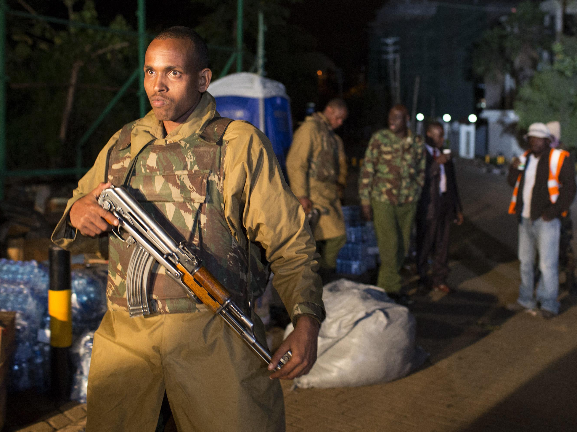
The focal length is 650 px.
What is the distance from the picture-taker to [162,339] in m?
2.04

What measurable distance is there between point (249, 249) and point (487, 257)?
27.1 ft

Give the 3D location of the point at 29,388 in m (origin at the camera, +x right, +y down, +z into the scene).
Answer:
(-1.72, 1.15, 4.27)

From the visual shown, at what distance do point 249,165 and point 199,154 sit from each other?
172 millimetres

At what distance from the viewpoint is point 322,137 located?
6310 millimetres

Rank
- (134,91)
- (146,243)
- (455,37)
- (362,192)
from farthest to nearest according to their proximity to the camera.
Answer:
(455,37), (134,91), (362,192), (146,243)

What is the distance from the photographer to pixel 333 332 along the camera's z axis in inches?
177

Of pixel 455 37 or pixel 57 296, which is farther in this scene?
pixel 455 37

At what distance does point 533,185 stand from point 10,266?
4710 mm

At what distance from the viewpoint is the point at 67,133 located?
12.8 m

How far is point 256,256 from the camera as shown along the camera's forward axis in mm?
2208

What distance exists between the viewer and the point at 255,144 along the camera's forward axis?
2073mm

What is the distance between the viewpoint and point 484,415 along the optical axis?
13.2ft

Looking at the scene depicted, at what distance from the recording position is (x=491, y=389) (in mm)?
4464

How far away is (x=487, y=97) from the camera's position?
46563 mm

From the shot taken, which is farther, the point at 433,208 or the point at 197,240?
the point at 433,208

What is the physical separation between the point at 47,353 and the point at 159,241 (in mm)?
2729

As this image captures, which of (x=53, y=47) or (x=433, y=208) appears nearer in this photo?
(x=433, y=208)

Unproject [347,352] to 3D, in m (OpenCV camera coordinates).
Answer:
(0.40, 0.93, 4.38)

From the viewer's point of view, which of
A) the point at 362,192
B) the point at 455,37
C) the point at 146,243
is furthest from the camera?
the point at 455,37

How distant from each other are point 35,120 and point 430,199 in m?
9.70

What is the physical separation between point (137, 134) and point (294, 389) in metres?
2.68

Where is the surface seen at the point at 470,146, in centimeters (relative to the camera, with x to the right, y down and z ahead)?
(1439, -554, 5138)
